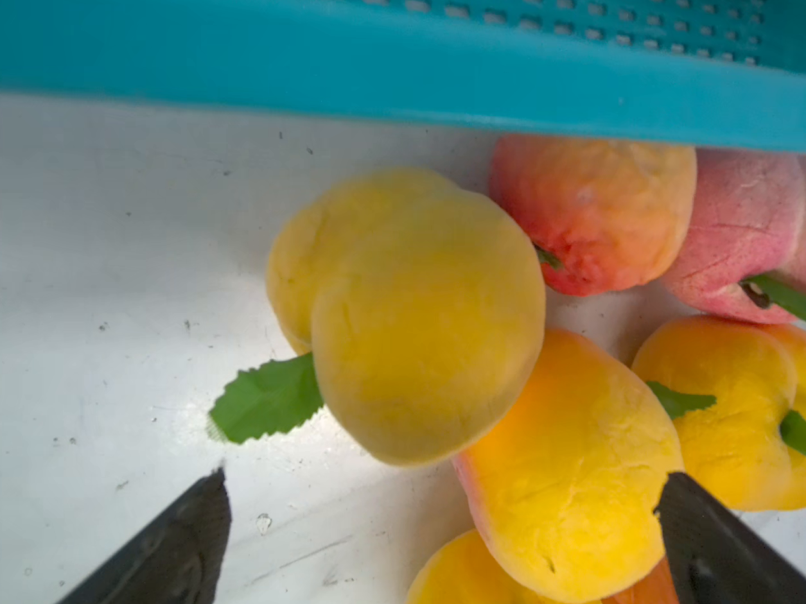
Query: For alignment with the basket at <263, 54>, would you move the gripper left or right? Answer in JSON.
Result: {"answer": "left"}
